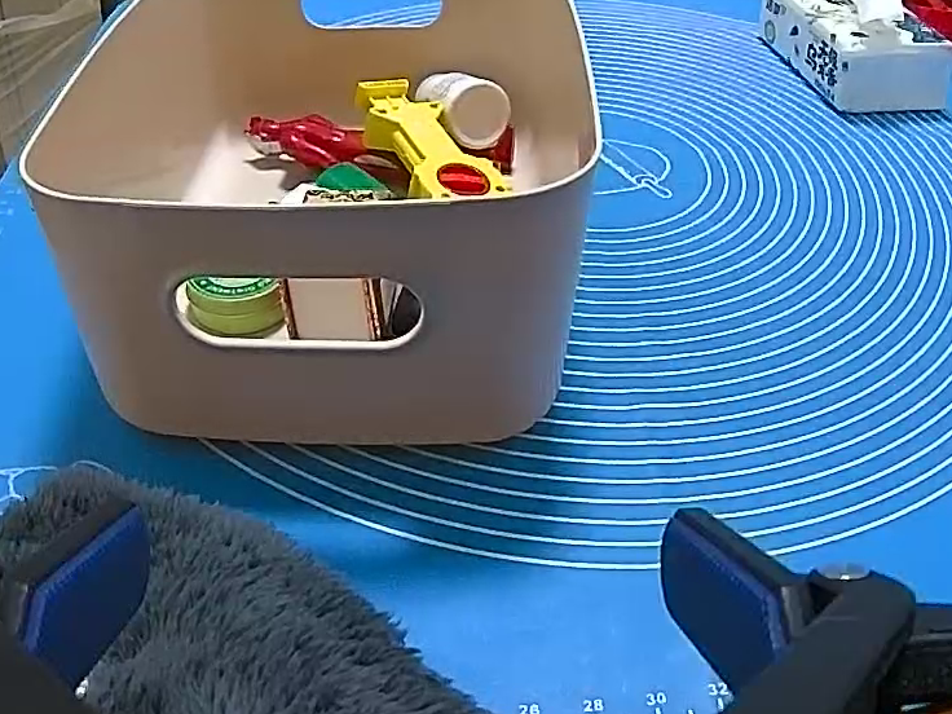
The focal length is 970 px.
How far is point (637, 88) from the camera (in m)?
0.621
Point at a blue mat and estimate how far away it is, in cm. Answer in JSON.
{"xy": [797, 296], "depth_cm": 43.3}
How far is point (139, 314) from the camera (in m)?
0.321
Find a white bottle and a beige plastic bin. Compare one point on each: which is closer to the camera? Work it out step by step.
White bottle: pixel (468, 100), depth: about 51.0 cm
Beige plastic bin: pixel (317, 377), depth: about 33.3 cm
Depths: 33.3 < 51.0
Answer: beige plastic bin
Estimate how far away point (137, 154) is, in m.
0.442
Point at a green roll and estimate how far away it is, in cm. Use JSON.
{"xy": [229, 307], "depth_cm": 41.3}
